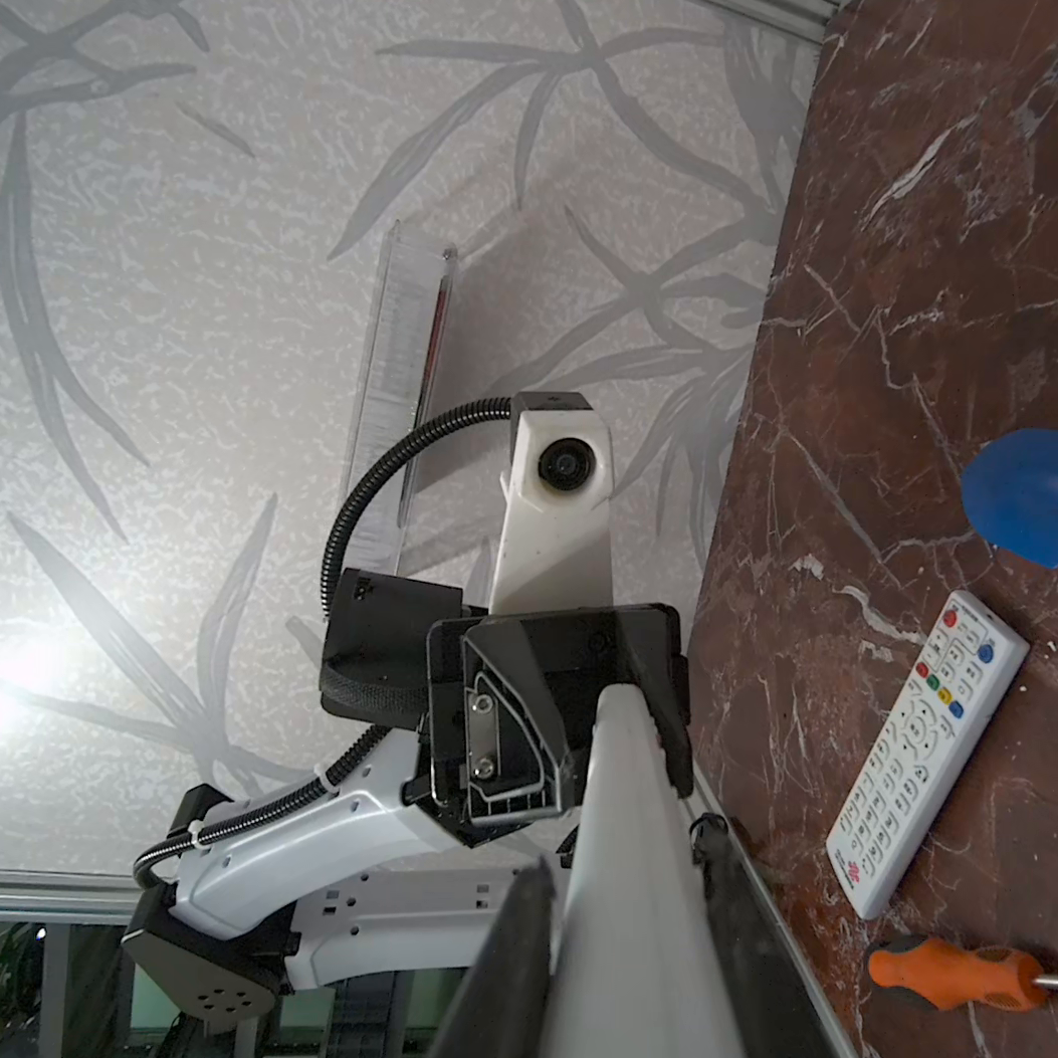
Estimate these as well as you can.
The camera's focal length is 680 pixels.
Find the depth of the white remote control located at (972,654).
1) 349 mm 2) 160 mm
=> 1) 349 mm
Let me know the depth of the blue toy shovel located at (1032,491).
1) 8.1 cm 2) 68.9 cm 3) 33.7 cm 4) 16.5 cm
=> 3) 33.7 cm
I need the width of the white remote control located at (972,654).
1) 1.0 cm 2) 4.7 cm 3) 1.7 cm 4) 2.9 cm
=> 2) 4.7 cm
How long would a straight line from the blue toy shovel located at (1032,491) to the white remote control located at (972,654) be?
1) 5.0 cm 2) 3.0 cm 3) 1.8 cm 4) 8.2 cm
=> 4) 8.2 cm
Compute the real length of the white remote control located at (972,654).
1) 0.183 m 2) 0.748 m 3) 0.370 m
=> 1) 0.183 m
